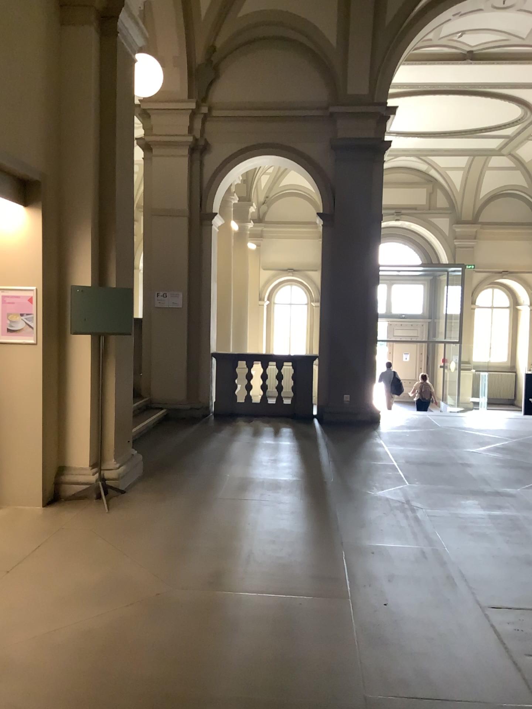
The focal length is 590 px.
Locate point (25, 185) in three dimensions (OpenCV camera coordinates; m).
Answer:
(-1.88, -1.26, 4.62)

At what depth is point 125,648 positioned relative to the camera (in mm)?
2764

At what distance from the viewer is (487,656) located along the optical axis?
2.78 m

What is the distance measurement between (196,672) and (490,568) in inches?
82.3

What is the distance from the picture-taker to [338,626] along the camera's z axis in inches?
119

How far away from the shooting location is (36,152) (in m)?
4.73

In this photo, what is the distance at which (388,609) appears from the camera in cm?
319

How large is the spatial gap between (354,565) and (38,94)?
14.0 feet

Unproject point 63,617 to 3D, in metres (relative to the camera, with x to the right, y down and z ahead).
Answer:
(-1.03, 1.39, 3.03)

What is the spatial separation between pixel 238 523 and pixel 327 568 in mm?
966

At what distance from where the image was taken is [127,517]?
179 inches

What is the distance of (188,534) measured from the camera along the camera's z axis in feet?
13.8

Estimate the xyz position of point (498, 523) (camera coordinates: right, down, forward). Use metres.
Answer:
(1.80, 1.36, 4.56)

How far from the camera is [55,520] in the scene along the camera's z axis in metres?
4.49

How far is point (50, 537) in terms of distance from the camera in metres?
4.12
